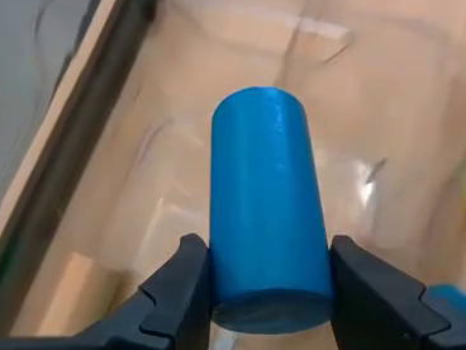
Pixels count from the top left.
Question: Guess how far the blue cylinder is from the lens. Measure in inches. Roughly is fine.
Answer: 3 in

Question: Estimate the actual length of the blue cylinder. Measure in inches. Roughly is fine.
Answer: 3 in

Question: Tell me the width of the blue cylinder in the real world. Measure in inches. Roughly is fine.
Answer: 1 in

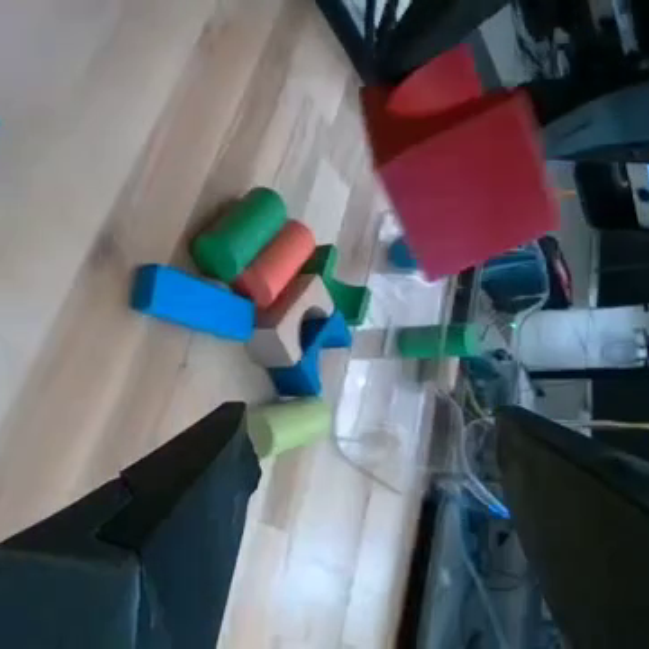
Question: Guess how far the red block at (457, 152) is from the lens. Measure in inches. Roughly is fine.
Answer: 5 in

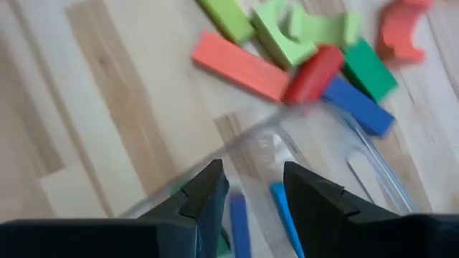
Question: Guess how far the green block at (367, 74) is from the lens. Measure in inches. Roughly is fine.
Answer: 9 in

